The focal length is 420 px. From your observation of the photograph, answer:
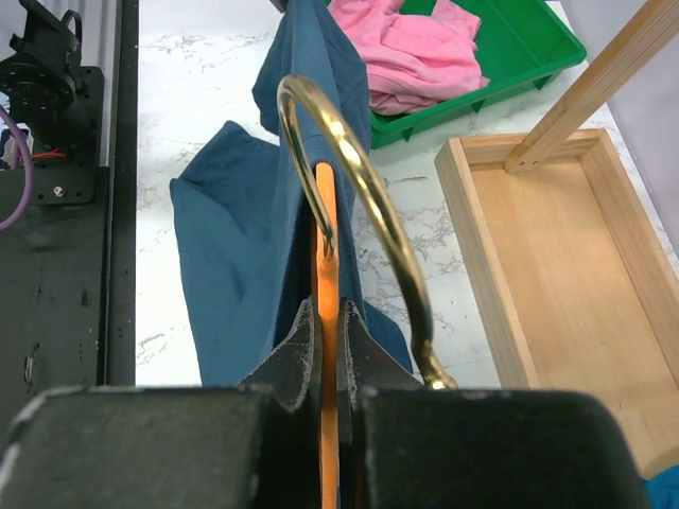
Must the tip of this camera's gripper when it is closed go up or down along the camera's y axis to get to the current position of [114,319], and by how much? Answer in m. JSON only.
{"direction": "down", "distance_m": 0.049}

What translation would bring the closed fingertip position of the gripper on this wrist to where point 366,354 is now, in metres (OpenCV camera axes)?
(0.009, 0.002, -0.053)

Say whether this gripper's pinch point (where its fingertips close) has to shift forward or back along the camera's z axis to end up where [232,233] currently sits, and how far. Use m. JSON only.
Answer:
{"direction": "forward", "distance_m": 0.297}

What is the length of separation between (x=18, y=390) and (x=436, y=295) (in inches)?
17.65

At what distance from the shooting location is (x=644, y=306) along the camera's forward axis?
523 mm

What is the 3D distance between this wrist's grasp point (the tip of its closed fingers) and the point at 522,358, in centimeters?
35.3

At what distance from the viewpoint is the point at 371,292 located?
48.8cm

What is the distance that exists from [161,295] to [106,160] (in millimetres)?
189

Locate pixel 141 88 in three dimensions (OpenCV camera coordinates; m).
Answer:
(-0.261, -0.223, 0.548)

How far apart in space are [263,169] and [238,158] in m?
0.034

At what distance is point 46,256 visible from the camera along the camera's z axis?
44.8 centimetres

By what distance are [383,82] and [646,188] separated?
16.82 inches

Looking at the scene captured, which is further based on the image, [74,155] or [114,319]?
[74,155]

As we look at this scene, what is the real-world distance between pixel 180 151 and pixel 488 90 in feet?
1.341

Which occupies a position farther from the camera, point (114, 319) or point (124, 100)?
point (124, 100)

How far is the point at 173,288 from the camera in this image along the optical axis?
1.506 feet

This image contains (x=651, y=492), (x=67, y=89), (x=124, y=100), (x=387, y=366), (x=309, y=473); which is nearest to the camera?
(x=309, y=473)

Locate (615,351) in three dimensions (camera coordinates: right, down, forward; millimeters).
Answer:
(339, 117, 500)

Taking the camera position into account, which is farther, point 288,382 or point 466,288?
point 466,288

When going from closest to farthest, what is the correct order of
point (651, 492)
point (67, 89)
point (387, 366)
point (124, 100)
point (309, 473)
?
point (309, 473)
point (387, 366)
point (67, 89)
point (651, 492)
point (124, 100)

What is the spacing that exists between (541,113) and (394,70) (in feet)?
0.852

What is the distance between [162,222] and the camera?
19.09 inches

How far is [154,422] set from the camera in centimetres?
3.3

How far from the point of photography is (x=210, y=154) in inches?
19.76

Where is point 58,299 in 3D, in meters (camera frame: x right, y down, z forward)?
(-0.295, 0.047, 0.435)

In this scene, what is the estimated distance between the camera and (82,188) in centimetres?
47.2

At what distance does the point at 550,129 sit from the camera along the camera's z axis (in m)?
0.484
